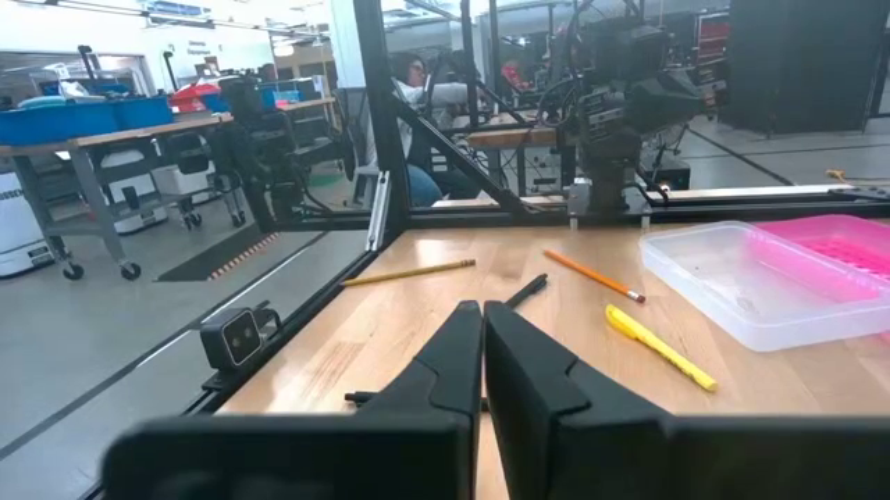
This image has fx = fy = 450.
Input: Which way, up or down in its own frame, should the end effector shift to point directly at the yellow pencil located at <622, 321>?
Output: down
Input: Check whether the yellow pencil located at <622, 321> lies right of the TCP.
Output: yes
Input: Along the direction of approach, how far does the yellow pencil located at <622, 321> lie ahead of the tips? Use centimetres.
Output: 28.4 centimeters
